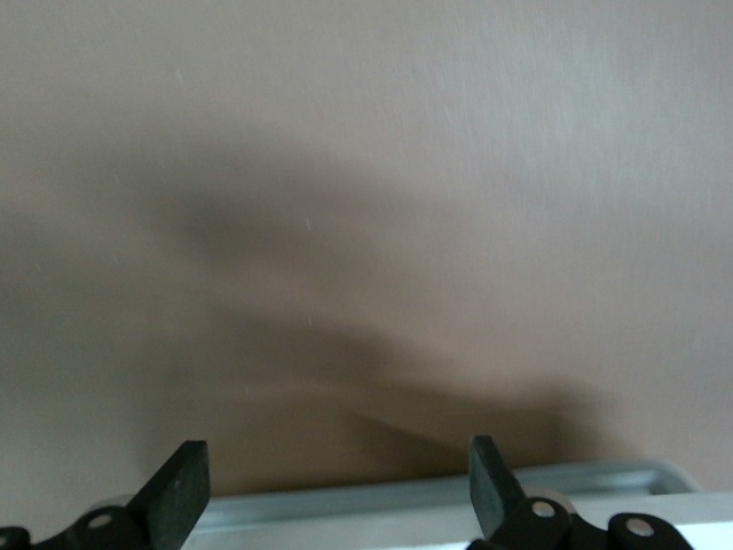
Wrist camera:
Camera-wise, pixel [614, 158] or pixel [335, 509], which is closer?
Pixel [614, 158].
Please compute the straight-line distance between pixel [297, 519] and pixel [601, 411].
0.154 m.
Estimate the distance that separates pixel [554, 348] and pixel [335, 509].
0.128 m.
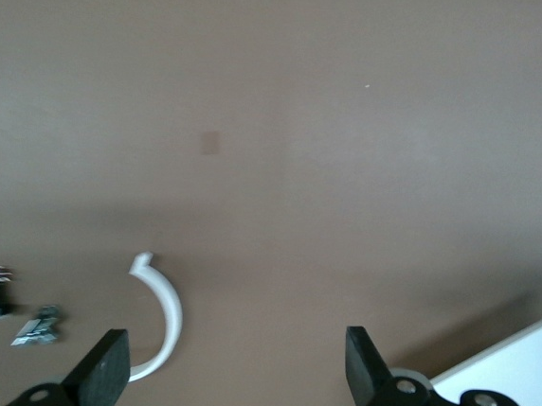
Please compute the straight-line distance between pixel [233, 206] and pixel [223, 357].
0.206 m.
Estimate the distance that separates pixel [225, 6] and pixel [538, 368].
0.592 m.
